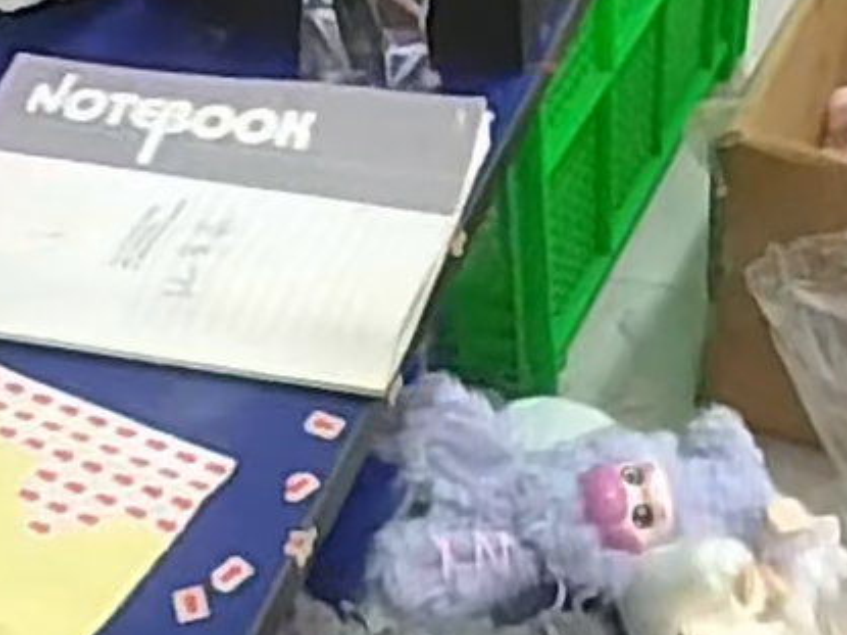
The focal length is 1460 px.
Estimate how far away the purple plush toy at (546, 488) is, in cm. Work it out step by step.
Endpoints: (380, 447), (777, 495)
Actual size: about 21.3 cm
Size in pixels = sqrt((777 - 380)^2 + (495 - 447)^2) = 400 px
Distance = focal length * actual size / size in pixels = 1460 * 21.3 / 400 = 77.7 cm
